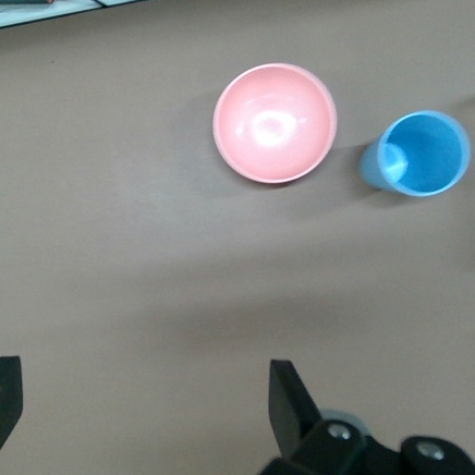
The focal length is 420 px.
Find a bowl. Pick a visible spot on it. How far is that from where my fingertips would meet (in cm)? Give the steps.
Where the fingertips would meet: pixel (149, 368), depth ≈ 16.4 cm
Bowl: pixel (275, 116), depth ≈ 52.0 cm
Forward = object depth - fingertip depth = 52.0 - 16.4 = 35.6 cm
Right of the fingertips ≈ 13.2 cm
Down from the fingertips ≈ -18.2 cm
Total distance = √(forward² + right² + down²) = √(35.6² + 13.2² + (-18.2)²) = 42.1 cm
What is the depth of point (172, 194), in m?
0.548
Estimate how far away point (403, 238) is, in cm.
52.0
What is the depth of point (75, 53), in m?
0.562
